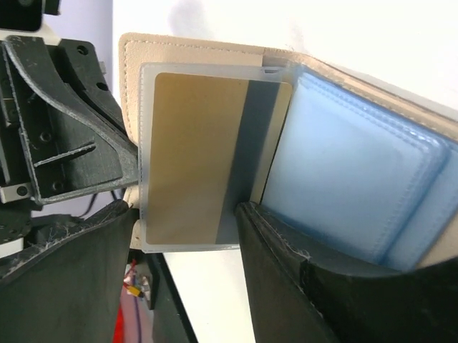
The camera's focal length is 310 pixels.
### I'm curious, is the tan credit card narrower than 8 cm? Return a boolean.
True

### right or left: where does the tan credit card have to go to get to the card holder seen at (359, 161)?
Right.

